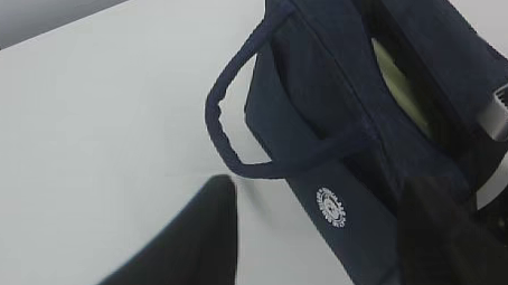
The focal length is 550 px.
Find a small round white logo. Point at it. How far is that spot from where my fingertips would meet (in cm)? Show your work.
Where the fingertips would meet: pixel (317, 214), depth ≈ 12.0 cm
Small round white logo: pixel (331, 207), depth ≈ 43.5 cm
Ahead = object depth - fingertip depth = 43.5 - 12.0 = 31.5 cm
Right of the fingertips ≈ 1.7 cm
Down from the fingertips ≈ 7.7 cm
Straight-line distance = √(ahead² + right² + down²) = √(31.5² + 1.7² + 7.7²) = 32.5 cm
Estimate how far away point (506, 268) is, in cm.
8.2
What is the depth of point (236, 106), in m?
0.567
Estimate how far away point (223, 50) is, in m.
0.616
